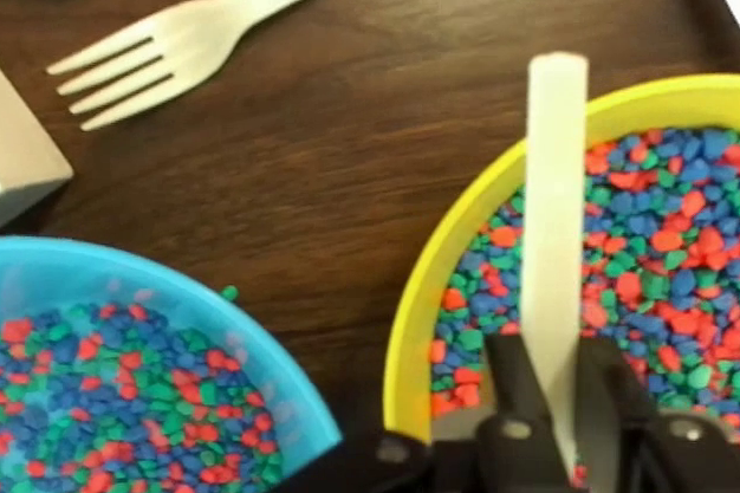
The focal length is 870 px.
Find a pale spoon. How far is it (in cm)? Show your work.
Pixel: (556, 181)
Endpoints: (521, 258), (582, 260)
Size in the image = √((582 − 521)² + (260 − 258)²) = 61 px
Physical size ≈ 1.1 cm
Distance = focal length × physical size ÷ size in the image = 870 × 1.1 ÷ 61 = 15.7 cm
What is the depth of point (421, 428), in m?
0.260
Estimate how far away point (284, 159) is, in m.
0.287
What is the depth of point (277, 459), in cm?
29.7
